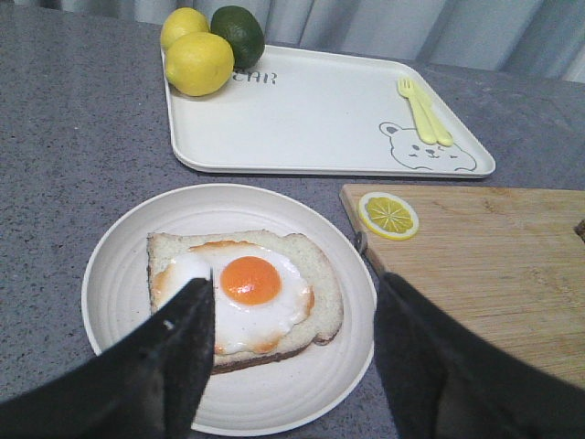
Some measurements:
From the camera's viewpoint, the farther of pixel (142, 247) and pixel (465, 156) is pixel (465, 156).
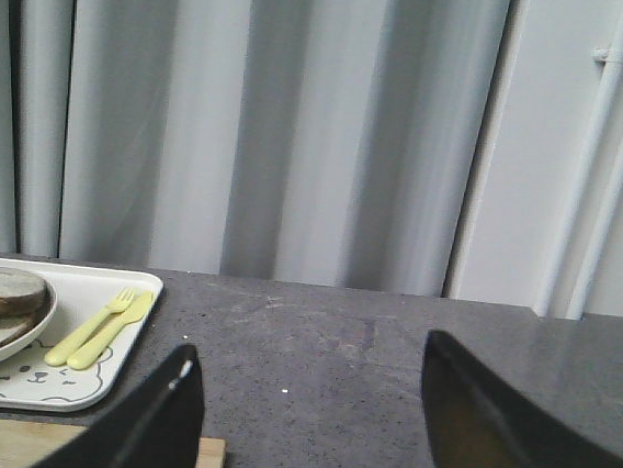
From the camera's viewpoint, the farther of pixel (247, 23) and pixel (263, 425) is pixel (247, 23).
